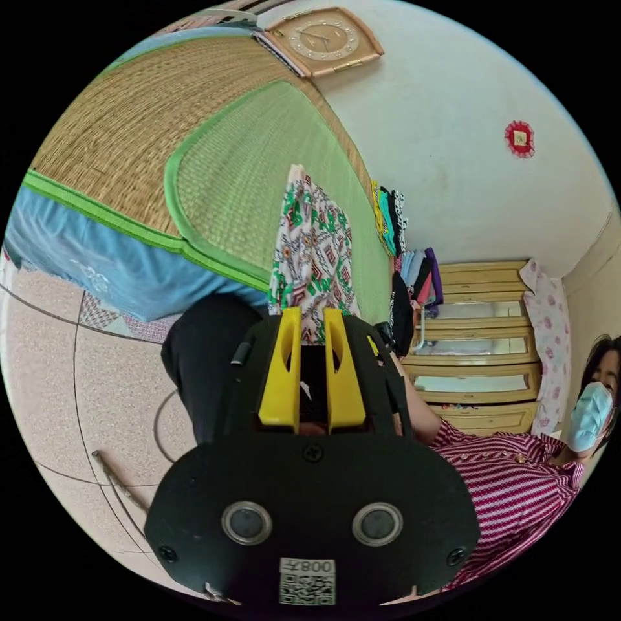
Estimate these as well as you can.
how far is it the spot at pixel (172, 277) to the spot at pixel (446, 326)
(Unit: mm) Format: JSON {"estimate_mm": 2276}
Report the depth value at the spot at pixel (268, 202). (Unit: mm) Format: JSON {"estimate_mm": 290}
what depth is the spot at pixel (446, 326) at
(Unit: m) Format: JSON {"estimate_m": 1.727}
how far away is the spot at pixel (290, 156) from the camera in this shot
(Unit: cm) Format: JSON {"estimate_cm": 34.9}
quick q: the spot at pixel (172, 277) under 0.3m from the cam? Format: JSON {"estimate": true}
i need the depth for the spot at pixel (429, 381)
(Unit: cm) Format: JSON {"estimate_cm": 173.2}
